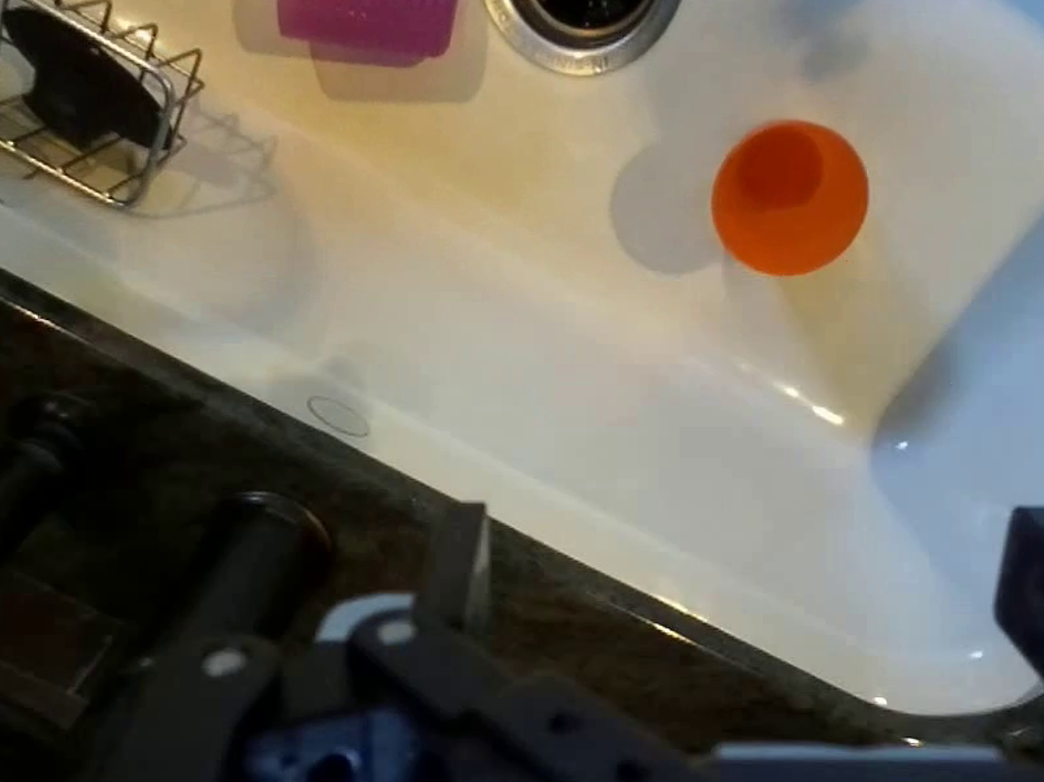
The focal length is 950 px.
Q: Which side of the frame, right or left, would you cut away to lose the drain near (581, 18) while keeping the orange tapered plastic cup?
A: left
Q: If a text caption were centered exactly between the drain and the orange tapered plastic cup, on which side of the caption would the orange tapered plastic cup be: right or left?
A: right
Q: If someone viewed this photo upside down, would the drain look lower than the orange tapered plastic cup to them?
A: yes
